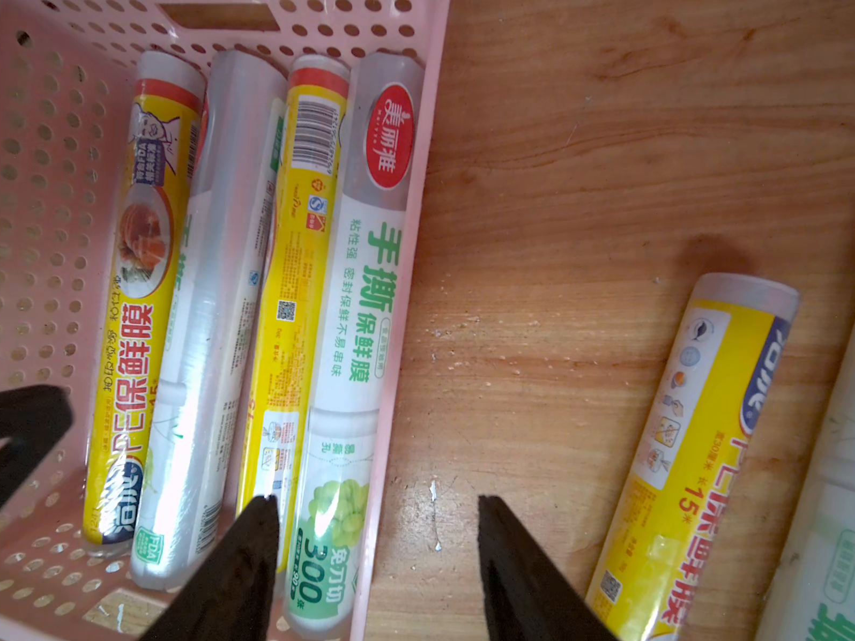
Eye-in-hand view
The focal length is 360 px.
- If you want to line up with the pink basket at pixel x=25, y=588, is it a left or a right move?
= left
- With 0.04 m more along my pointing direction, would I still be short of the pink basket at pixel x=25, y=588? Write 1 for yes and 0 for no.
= 1
